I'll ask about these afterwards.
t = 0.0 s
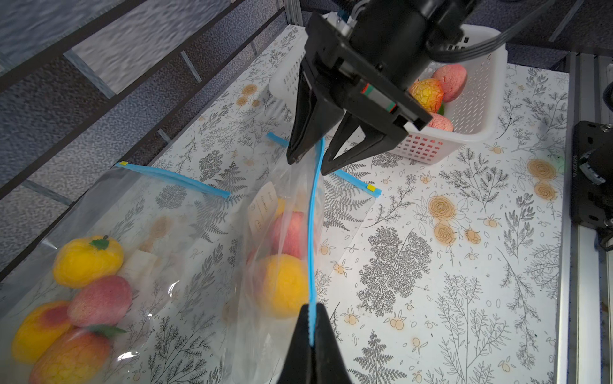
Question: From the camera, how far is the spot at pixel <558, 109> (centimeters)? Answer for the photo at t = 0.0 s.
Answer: 40.3 cm.

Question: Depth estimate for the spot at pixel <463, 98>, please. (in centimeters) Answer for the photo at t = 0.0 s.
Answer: 39.4 cm.

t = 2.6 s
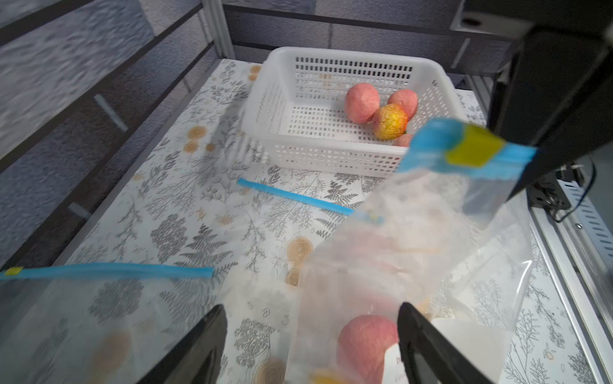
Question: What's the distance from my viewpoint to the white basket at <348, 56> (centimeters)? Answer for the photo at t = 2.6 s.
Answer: 44.9 cm.

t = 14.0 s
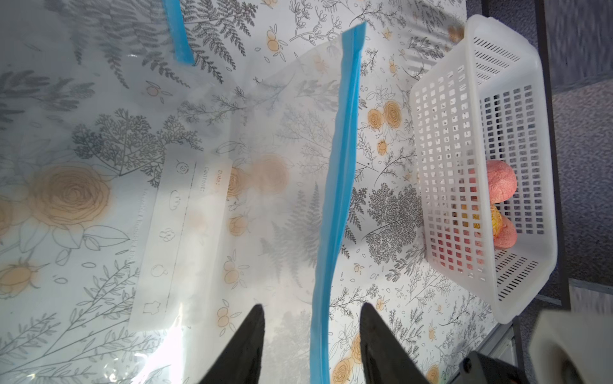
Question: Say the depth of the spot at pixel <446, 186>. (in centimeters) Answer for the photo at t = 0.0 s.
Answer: 35.9 cm.

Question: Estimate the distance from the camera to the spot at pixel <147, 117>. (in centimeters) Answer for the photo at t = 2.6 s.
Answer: 45.6 cm.

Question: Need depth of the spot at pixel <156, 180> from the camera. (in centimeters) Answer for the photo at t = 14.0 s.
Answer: 17.3 cm.

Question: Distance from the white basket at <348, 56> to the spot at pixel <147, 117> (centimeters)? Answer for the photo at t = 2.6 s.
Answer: 44.3 cm.

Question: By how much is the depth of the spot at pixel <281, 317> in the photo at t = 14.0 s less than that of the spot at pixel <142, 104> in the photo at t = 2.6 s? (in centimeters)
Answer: 22.1 cm.

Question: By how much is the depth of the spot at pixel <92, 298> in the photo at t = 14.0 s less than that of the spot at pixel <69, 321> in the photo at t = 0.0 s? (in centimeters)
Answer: 12.2 cm.

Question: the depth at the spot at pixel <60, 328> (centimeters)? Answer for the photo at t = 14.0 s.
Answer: 14.4 cm.

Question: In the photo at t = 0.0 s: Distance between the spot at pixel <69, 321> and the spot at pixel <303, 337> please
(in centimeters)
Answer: 38.0 cm.

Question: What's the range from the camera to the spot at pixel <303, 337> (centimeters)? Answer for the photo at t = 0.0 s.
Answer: 7.3 cm.

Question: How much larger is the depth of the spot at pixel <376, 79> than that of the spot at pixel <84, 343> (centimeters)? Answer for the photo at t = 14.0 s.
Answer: 15.8 cm.

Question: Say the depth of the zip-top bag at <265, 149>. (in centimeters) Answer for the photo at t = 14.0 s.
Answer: 22.1 cm.

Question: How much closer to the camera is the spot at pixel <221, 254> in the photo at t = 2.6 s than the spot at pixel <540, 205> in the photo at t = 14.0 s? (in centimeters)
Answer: 6.2 cm.

